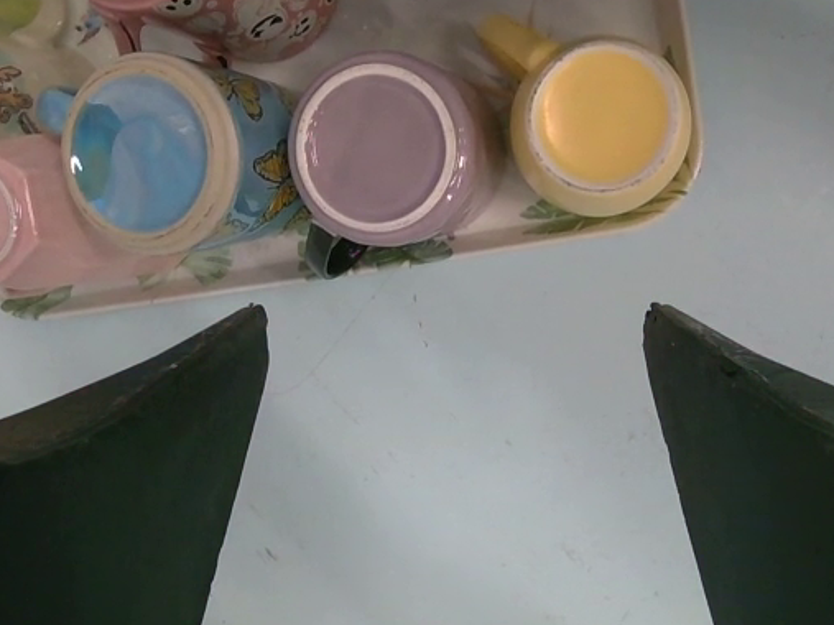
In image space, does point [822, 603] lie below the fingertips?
Yes

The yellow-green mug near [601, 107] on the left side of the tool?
No

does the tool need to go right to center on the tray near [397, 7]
No

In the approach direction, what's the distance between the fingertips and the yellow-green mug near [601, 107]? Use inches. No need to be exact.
4 inches

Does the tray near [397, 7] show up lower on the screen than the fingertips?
No

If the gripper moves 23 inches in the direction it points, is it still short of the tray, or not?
No

